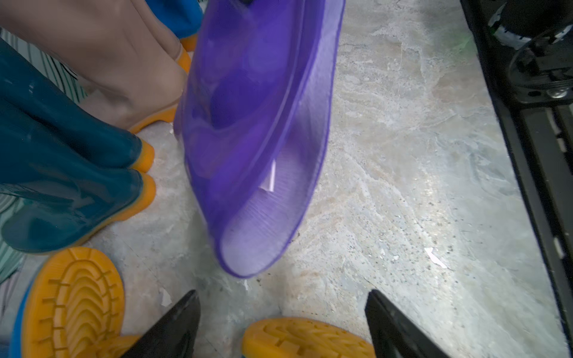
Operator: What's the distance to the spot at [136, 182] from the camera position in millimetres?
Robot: 280
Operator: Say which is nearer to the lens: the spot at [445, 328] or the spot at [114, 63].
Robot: spot at [445, 328]
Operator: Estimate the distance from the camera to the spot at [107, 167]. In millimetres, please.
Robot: 282
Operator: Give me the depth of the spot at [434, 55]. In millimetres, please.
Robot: 263
